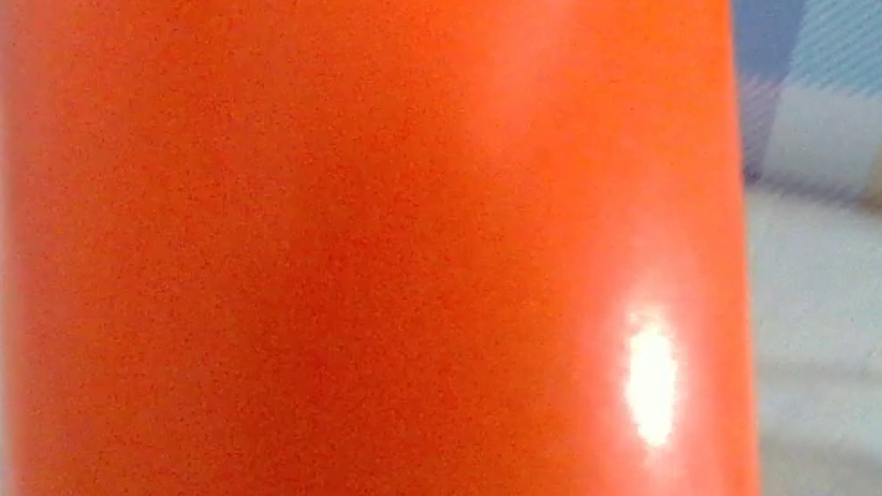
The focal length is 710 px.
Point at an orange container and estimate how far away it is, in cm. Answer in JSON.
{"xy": [383, 455], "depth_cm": 4.9}
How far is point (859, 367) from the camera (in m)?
0.439
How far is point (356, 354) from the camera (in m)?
0.049
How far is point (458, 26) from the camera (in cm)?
4.8
